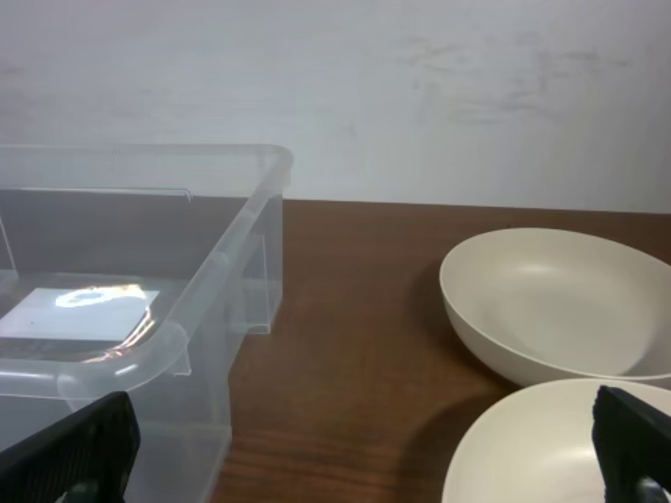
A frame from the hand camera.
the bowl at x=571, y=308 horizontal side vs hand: right
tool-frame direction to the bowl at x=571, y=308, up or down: down
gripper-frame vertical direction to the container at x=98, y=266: down
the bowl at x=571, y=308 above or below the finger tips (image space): above
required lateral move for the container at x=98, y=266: left
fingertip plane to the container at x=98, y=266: 33.0cm
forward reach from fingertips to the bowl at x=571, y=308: 27.9cm
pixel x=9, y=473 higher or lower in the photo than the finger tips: lower
